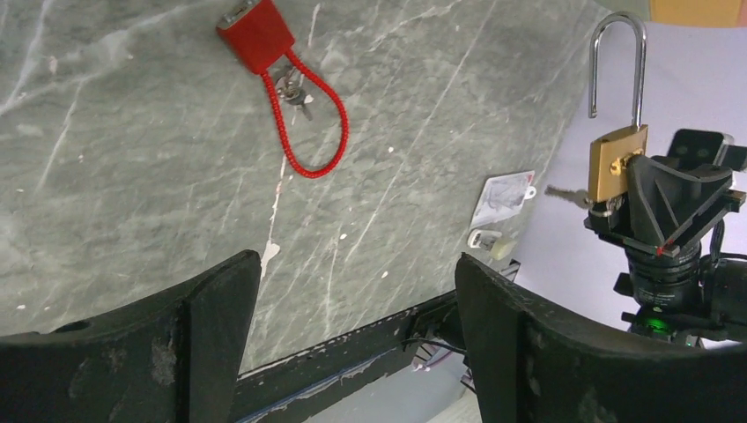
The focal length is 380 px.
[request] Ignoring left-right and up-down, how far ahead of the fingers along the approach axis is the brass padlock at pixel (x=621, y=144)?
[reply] 13.6 centimeters
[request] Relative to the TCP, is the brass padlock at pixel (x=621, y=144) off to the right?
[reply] yep
